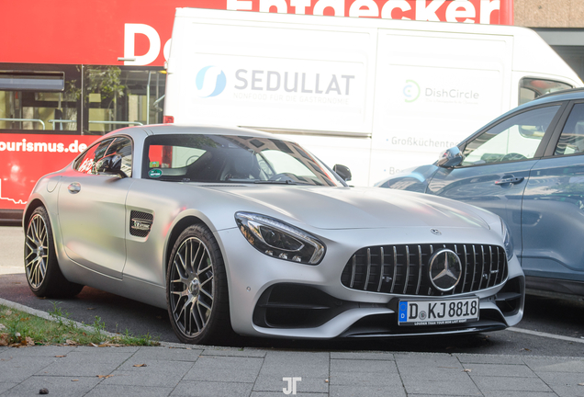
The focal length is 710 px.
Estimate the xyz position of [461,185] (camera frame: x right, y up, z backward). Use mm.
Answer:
(1370, 108, -5723)

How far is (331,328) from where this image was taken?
3.62 metres

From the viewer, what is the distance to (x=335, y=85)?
9078 mm

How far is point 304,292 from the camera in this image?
3.68 m

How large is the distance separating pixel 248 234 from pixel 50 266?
8.33ft

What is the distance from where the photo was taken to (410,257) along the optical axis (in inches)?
147

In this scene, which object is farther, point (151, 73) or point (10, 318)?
point (151, 73)

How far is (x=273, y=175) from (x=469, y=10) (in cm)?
654

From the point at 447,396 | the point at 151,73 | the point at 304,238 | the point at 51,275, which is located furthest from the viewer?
the point at 151,73

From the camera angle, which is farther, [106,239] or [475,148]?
[475,148]

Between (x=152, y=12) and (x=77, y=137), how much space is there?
7.33 ft

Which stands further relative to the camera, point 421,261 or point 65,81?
point 65,81

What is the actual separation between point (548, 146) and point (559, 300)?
1938 millimetres

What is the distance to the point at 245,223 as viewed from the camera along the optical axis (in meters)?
3.74

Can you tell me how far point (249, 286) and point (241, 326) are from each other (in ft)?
0.75

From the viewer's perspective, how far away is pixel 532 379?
3.17m

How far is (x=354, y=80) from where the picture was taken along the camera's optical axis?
9.08m

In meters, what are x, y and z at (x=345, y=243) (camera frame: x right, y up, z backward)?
(0.27, -0.23, -3.62)

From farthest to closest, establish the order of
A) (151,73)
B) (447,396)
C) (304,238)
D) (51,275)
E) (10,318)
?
(151,73), (51,275), (10,318), (304,238), (447,396)

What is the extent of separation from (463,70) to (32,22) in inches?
256

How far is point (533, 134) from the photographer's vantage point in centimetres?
530

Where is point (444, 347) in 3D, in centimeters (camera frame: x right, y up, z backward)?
(92, -90, -428)

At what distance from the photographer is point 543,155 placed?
5.14 meters
